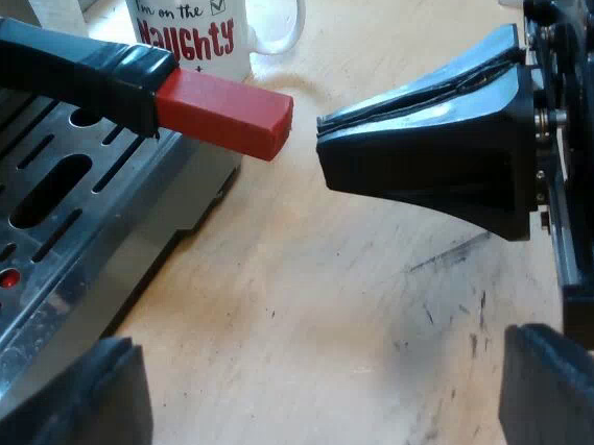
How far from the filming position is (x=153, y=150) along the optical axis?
13.77 inches

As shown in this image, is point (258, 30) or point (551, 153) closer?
point (551, 153)

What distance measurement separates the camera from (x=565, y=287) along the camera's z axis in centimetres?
14.6

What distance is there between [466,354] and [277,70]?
27.1 centimetres

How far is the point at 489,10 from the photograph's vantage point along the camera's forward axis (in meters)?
0.544

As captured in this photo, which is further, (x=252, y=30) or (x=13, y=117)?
(x=252, y=30)

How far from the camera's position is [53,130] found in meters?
0.363

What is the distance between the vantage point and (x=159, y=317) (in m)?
0.346

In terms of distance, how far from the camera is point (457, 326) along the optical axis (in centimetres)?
33.8

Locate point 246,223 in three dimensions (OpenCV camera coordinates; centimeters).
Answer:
(-3.1, 0.1, 39.0)

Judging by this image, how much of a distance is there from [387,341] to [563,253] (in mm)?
185

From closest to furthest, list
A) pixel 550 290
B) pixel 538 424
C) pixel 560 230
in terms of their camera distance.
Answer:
1. pixel 538 424
2. pixel 560 230
3. pixel 550 290

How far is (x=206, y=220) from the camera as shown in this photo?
1.286ft

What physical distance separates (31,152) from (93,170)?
4.0 cm

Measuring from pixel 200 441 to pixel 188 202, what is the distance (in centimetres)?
13.0

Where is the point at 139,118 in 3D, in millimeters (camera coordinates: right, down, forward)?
(-57, -37, 230)

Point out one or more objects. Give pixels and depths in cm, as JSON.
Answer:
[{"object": "white mug", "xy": [190, 20], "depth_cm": 42.2}, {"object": "red block", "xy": [227, 114], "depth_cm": 22.0}, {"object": "wooden table", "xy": [310, 317], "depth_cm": 34.4}]

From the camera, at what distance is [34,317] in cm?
28.4
